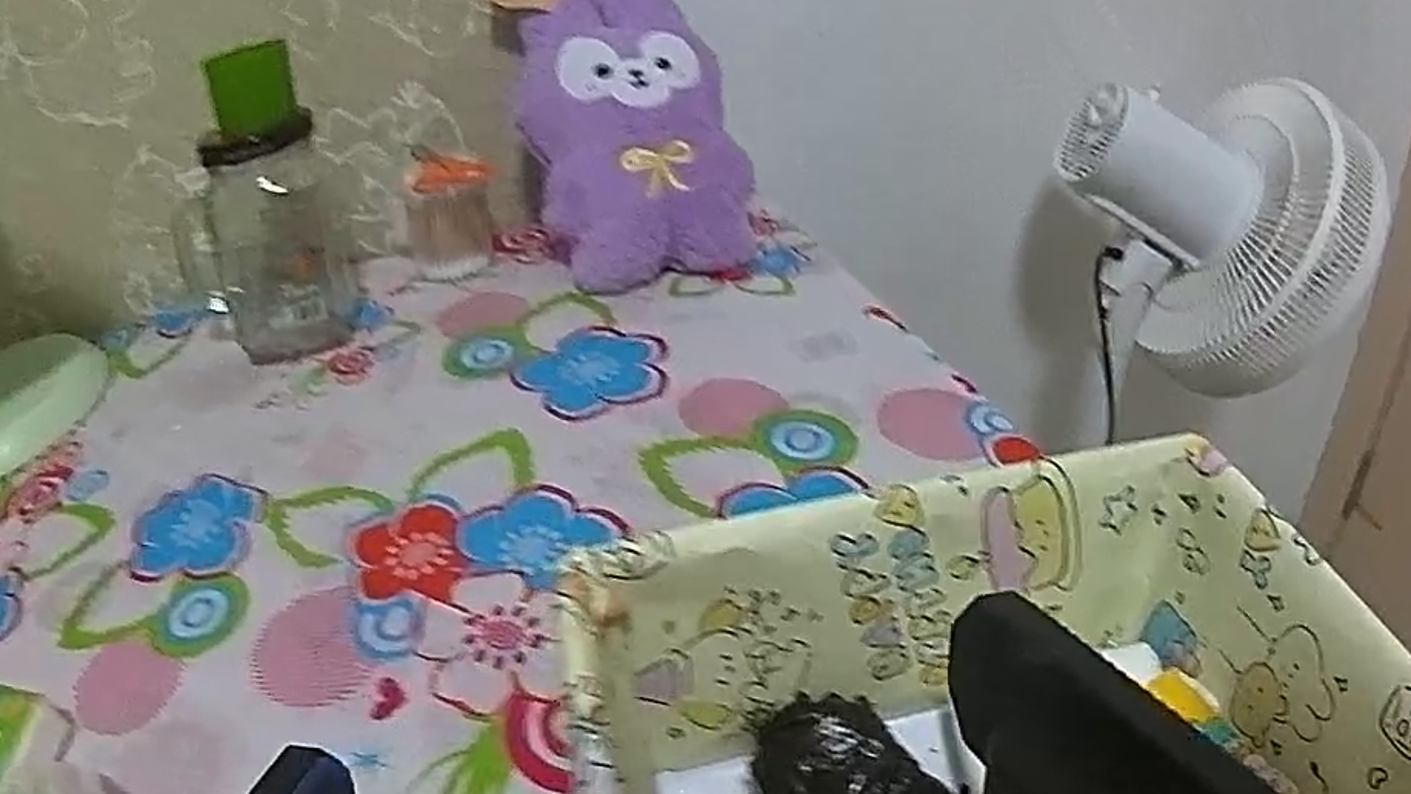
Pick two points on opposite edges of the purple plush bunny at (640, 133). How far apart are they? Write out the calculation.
Physical size ~ 11.6 cm
Edges: (543, 159), (721, 113)
Apparent size = sqrt((721 - 543)**2 + (159 - 113)**2) = 184 px
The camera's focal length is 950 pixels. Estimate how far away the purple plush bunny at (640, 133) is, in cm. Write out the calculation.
Depth = focal length * physical size / apparent size = 950 * 11.6 / 184 = 59.9 cm
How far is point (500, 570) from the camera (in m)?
0.37
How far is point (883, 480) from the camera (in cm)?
41.4
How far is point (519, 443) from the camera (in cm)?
44.4
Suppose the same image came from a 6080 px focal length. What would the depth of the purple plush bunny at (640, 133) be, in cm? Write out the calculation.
Depth = focal length * physical size / apparent size = 6080 * 11.6 / 184 = 383.3 cm
